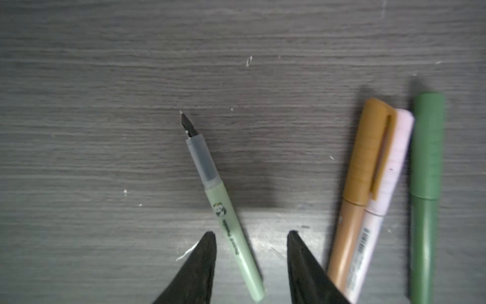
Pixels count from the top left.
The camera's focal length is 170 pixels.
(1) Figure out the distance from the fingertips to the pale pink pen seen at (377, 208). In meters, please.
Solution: Around 0.079 meters to the pale pink pen seen at (377, 208).
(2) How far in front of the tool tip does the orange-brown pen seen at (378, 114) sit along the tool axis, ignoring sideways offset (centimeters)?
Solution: The orange-brown pen seen at (378, 114): 2.9 centimeters.
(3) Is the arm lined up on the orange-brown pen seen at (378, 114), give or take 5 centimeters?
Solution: no
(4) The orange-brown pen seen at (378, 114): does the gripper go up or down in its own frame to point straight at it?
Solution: For pointing at the orange-brown pen seen at (378, 114), the required vertical shift in the gripper's frame is up.
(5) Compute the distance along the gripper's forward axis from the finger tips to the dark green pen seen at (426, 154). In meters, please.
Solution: 0.023 meters more.
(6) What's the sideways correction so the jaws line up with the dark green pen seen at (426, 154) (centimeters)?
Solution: Approximately 10.4 centimeters to the right.
